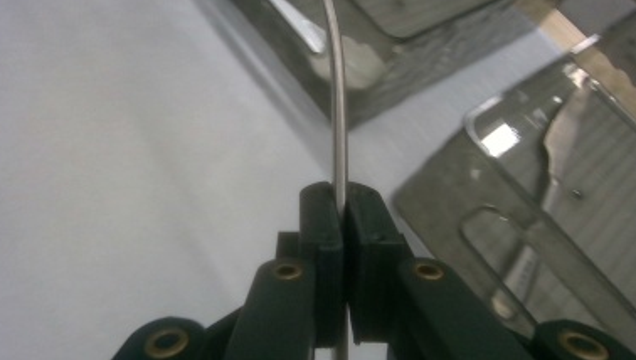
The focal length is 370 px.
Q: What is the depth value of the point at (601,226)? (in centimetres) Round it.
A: From where the picture was taken, the point at (601,226) is about 26 centimetres away.
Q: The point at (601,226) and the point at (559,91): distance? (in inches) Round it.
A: The distance from the point at (601,226) to the point at (559,91) is 5 inches.
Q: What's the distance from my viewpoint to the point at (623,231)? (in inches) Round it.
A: The camera sees the point at (623,231) at a depth of 10 inches.
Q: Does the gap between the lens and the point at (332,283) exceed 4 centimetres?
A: yes
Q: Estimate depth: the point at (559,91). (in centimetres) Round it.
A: The point at (559,91) sits 31 centimetres from the camera.
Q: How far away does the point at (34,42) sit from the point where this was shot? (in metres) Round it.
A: The point at (34,42) lies at roughly 0.20 metres from the camera.
